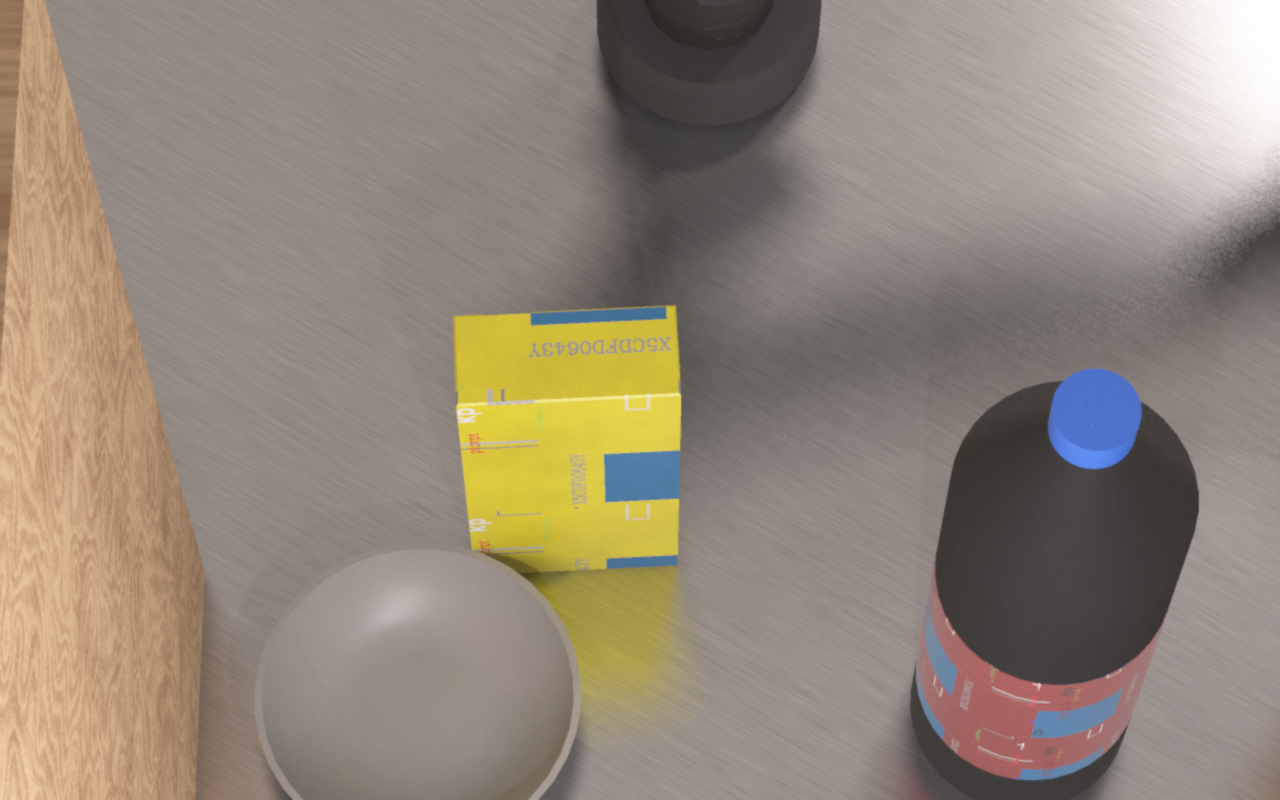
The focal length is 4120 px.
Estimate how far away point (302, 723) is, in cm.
165.1
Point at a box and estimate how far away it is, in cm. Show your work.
Location: (571, 436)
Opposite edges: (460, 445), (679, 435)
Span in the image = √((679 - 460)² + (445 - 435)²) = 219 px
True span ≈ 8.3 cm
Depth = focal length · true span / span in the image = 4120 · 8.3 / 219 = 156.1 cm
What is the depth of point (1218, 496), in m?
1.700
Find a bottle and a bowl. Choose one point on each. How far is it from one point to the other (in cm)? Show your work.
Bottle: pixel (1050, 587), depth ≈ 142.8 cm
Bowl: pixel (418, 681), depth ≈ 166.5 cm
Gap in the image plane ≈ 23.7 cm
Depth gap = 166.5 - 142.8 = 23.7 cm
Distance = √(gap in the image plane² + depth gap²) = √(23.7² + 23.7²) = 33.5 cm
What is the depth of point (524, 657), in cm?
166.1
